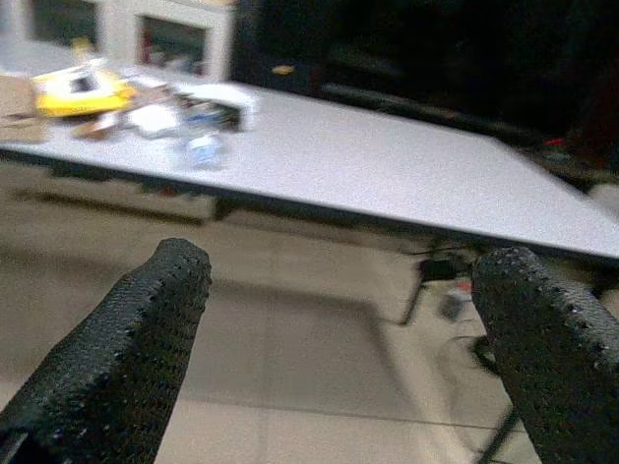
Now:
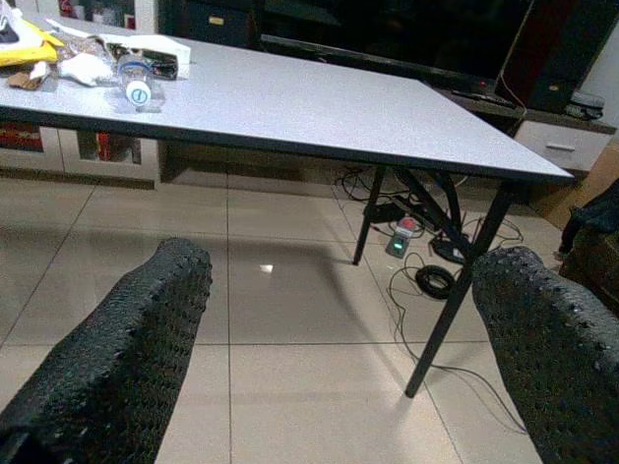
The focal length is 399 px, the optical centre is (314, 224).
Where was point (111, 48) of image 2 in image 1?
[179, 99]
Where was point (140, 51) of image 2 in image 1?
[207, 103]
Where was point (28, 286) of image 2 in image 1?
[71, 319]
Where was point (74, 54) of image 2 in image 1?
[141, 104]
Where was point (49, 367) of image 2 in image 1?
on the gripper
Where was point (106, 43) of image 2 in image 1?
[175, 94]
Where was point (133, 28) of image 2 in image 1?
[202, 74]
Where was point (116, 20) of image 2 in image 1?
[187, 66]
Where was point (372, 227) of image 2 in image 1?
[423, 285]
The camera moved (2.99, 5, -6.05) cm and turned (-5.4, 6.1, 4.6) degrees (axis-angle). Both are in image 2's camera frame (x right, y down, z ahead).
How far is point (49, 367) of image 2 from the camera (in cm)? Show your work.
Same point in image 1: it moves with the camera, so can't triangulate
Depth by eye ≈ 6.0 cm
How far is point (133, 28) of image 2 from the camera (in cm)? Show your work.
Same point in image 1: (202, 74)
Lens distortion: small
With the camera's turn undone = (202, 74) rotated by (5.4, -6.1, -4.6) degrees = (134, 35)
Shift in y = 35 − 28 = 7 px, too small to triangulate
Depth by eye ≈ 141.1 cm
